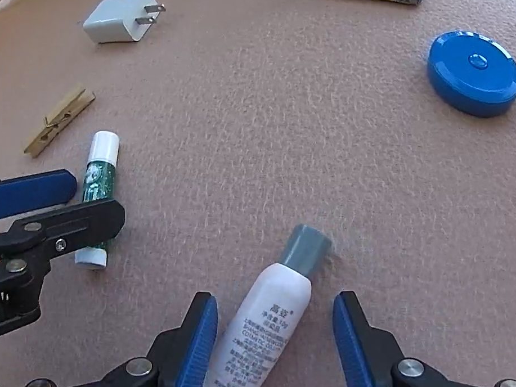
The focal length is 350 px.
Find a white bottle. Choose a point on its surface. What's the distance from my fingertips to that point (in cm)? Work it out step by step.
Where the fingertips would meet: at (276, 308), depth ≈ 12.9 cm
White bottle: at (245, 356), depth ≈ 10.9 cm
Ahead = object depth - fingertip depth = 10.9 - 12.9 = -2.0 cm
Right of the fingertips ≈ -1.1 cm
Down from the fingertips ≈ 1.1 cm
Straight-line distance = √(ahead² + right² + down²) = √((-2.0)² + (-1.1)² + 1.1²) = 2.5 cm
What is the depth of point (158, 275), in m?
0.145
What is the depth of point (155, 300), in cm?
14.1
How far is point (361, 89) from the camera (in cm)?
15.7
